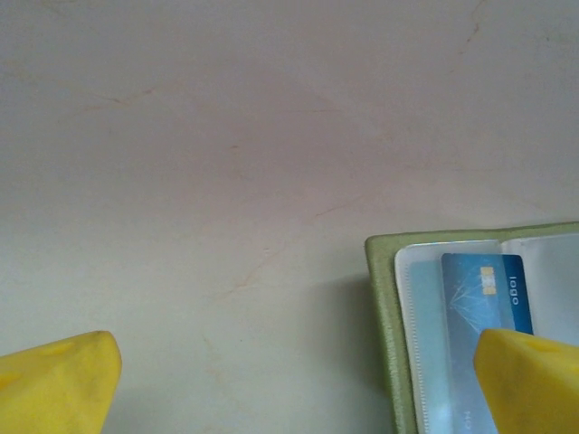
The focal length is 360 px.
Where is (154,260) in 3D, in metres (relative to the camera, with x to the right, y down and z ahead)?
(-0.053, 0.017, 0.138)

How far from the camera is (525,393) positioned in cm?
7.5

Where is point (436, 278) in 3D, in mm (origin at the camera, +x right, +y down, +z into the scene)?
(57, 24, 137)

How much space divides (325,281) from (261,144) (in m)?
0.064

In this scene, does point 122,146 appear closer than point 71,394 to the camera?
No

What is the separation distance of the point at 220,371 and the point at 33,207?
0.309 feet

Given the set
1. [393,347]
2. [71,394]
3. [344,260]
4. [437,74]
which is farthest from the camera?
[437,74]

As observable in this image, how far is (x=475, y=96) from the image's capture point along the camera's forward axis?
17.8cm

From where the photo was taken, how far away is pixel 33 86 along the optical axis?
0.140 meters

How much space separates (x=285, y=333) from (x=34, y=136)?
125 mm

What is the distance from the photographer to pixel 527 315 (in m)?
0.146

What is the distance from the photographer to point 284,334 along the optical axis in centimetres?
14.2

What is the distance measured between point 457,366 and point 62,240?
155 mm

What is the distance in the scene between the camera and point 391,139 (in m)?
0.165

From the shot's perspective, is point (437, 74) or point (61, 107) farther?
point (437, 74)

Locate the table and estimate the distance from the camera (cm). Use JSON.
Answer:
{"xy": [227, 136], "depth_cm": 15.1}

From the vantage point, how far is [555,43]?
0.194 meters

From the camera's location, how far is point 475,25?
0.609 feet
